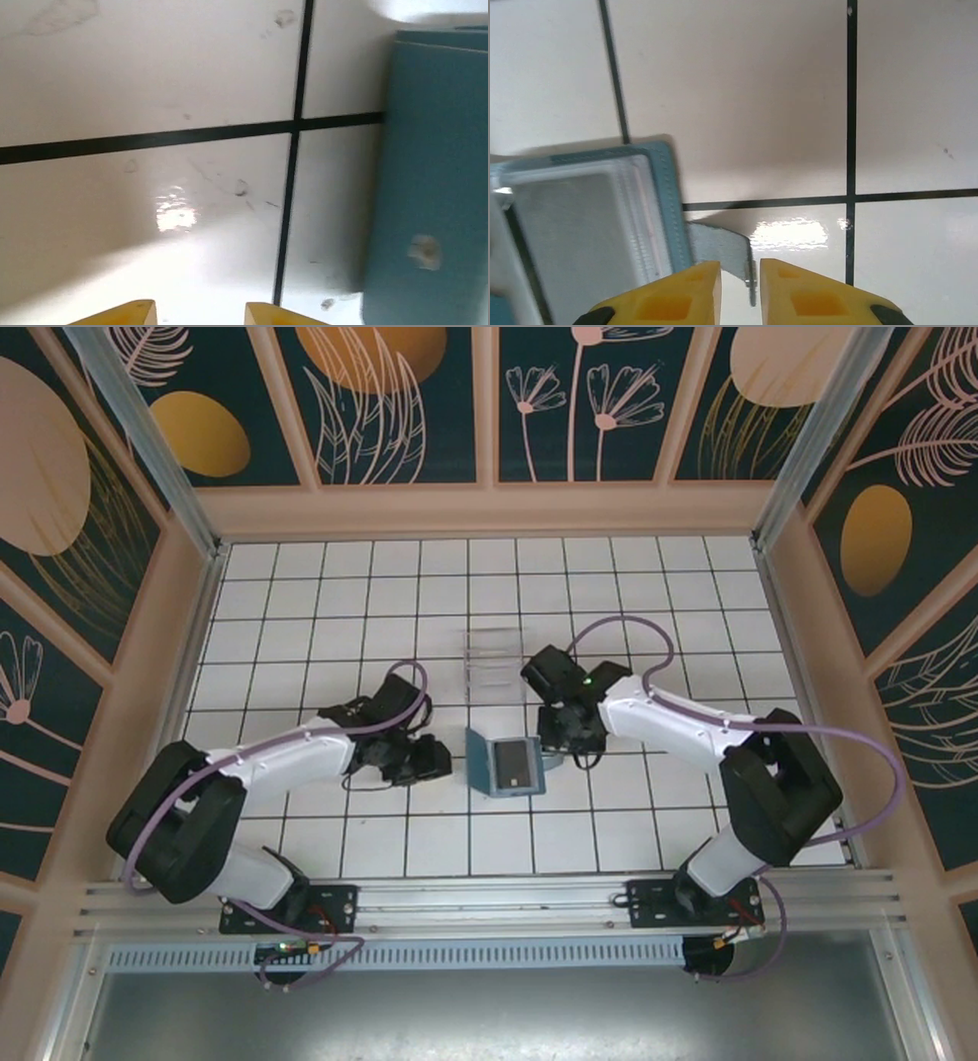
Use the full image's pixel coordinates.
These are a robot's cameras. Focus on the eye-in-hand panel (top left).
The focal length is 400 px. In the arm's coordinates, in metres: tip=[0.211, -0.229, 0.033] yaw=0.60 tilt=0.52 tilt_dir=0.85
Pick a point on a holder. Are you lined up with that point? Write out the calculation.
Holder: at (450, 203)
Where the gripper would land: (159, 269)
Error right in the picture ~ 0.077 m
Error up in the picture ~ 0.017 m
Picture right, in the arm's axes = (cos(yaw), sin(yaw)) = (cos(0.60), sin(0.60)) = (0.825, 0.565)
Picture up, in the arm's axes = (-sin(yaw), cos(yaw)) = (-0.565, 0.825)
Move = error right * picture right + error up * picture up = 0.077 * (0.825, 0.565) + 0.017 * (-0.565, 0.825) = (0.054, 0.058) m
Goal = tip + move = (0.211, -0.229) + (0.054, 0.058) = (0.265, -0.171) m
Length of the move = sqrt(0.054**2 + 0.058**2) = 0.079 m
Lined up (within 0.02 m)? 0.079 >= 0.02, so no
